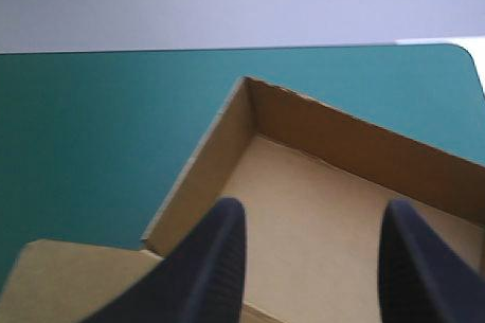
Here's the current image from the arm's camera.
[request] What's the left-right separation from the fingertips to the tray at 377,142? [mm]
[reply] right 67 millimeters
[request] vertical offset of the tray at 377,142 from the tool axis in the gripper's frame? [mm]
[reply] down 151 millimeters
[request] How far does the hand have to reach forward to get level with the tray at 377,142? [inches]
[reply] 14.4 inches
